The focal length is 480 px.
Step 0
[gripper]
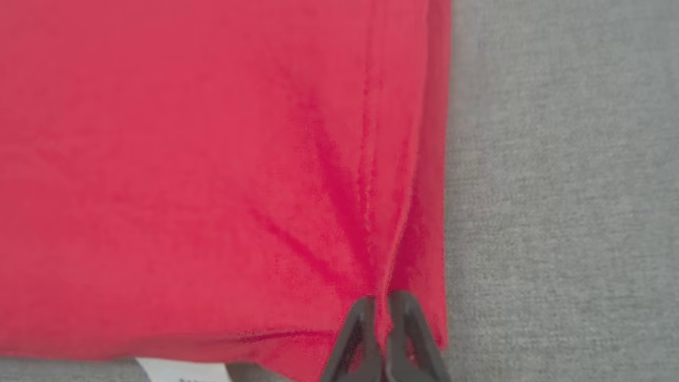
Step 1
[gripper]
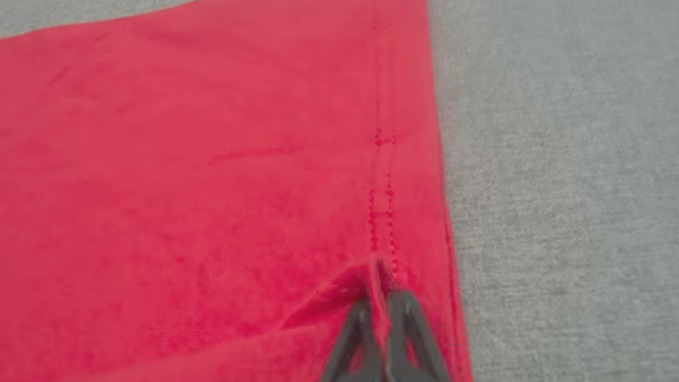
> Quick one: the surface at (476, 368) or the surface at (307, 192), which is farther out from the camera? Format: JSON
{"value": "surface at (307, 192)"}
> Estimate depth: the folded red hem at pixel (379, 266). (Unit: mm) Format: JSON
{"value_mm": 110}
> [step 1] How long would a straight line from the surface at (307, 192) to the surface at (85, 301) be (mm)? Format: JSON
{"value_mm": 64}
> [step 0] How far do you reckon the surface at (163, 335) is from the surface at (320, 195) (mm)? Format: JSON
{"value_mm": 55}
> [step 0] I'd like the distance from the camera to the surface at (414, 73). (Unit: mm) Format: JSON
{"value_mm": 143}
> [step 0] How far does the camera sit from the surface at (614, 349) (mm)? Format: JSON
{"value_mm": 99}
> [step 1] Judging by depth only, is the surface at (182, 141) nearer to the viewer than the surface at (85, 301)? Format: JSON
{"value": false}
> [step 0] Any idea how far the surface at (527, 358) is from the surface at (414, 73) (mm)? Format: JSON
{"value_mm": 84}
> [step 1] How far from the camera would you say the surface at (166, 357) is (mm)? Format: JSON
{"value_mm": 112}
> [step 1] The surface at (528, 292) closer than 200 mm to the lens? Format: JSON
{"value": true}
